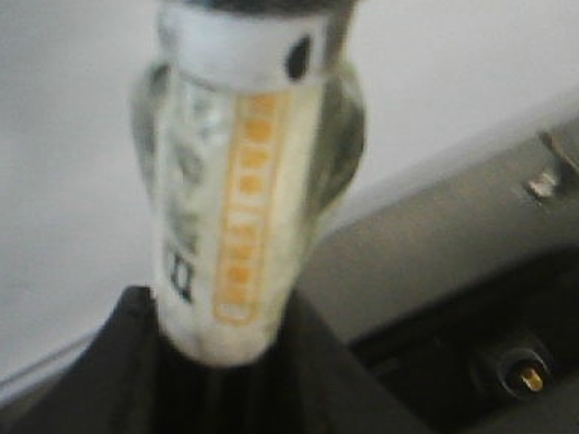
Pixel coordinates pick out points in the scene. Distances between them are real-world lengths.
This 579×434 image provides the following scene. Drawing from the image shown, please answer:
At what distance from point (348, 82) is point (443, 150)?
0.192m

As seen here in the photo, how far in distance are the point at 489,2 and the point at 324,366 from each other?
139mm

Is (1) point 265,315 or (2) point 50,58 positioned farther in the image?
(2) point 50,58

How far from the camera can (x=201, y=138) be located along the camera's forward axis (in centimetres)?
7.5

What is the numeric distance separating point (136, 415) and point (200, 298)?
0.051ft

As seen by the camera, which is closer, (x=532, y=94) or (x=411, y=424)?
(x=411, y=424)

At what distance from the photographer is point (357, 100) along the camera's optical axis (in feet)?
0.271

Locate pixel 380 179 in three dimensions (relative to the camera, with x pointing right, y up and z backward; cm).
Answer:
(3.2, 1.3, -26.4)

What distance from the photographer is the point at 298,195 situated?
8.1 cm

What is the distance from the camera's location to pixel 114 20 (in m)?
0.155

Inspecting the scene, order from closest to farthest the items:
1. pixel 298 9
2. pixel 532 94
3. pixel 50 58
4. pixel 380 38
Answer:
pixel 298 9 → pixel 50 58 → pixel 380 38 → pixel 532 94

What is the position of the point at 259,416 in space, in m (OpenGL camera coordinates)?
(-0.004, -0.028, -0.106)

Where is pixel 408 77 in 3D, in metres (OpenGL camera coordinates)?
(0.034, 0.040, -0.215)

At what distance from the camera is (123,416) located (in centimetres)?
7.9

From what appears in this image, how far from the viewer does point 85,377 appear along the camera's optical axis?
0.282 feet

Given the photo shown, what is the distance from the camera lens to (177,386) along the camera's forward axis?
0.101 metres

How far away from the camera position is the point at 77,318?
0.260 meters

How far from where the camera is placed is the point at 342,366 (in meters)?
0.096

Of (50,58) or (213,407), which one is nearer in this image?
(213,407)

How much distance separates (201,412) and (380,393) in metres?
0.027

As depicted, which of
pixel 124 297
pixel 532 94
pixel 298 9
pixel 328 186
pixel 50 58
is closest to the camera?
pixel 298 9

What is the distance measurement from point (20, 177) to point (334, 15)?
0.140 metres
